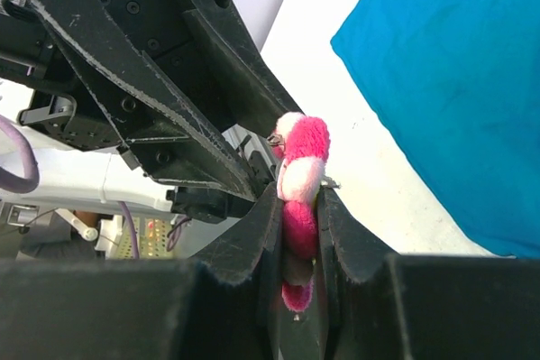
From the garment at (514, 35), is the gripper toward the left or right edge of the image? left
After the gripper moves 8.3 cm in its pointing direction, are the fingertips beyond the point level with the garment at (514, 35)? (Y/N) N
